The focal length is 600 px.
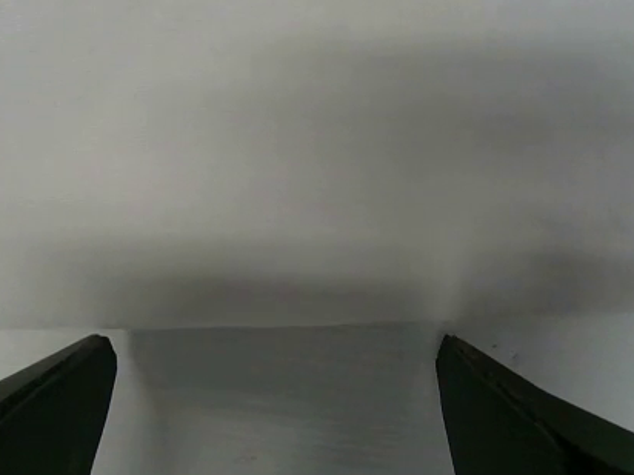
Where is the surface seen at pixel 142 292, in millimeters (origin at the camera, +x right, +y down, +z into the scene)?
(-44, 14, 151)

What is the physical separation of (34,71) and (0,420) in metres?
0.083

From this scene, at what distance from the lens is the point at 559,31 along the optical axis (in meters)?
0.126

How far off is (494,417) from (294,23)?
3.50 inches

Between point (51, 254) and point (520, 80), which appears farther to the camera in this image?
point (51, 254)

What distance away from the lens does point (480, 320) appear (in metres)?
0.145

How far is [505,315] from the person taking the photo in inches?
5.66

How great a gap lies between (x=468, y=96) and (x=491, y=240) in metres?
0.033

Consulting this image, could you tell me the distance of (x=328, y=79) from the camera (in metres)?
0.133

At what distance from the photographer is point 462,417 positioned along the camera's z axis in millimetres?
128

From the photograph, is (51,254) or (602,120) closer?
(602,120)

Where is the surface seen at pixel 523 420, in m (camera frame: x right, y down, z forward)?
(0.033, 0.029, 0.093)

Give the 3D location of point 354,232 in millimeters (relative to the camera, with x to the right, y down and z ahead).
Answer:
(9, -1, 142)

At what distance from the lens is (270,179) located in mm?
140

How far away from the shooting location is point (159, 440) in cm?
16.3

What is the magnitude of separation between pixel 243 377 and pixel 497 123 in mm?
87

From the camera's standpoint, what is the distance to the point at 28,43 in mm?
137

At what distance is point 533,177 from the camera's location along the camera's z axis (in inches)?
5.30

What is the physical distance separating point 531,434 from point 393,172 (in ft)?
0.218

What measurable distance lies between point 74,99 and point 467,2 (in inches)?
3.48
